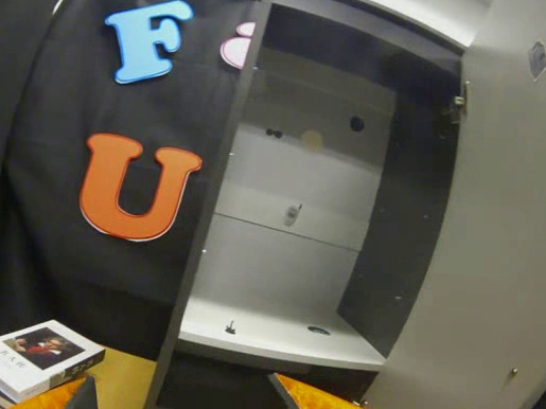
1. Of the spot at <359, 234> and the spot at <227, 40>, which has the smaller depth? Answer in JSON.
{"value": "spot at <359, 234>"}
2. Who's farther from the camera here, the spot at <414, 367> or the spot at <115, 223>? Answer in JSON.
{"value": "spot at <115, 223>"}
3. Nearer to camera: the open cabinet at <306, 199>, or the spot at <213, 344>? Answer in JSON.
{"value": "spot at <213, 344>"}
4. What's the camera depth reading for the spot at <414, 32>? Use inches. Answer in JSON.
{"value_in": 18.0}
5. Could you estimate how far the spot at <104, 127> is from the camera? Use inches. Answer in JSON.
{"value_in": 31.2}
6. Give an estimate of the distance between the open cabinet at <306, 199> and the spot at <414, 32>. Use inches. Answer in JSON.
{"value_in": 16.7}
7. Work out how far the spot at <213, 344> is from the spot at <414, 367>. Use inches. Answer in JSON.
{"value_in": 11.2}
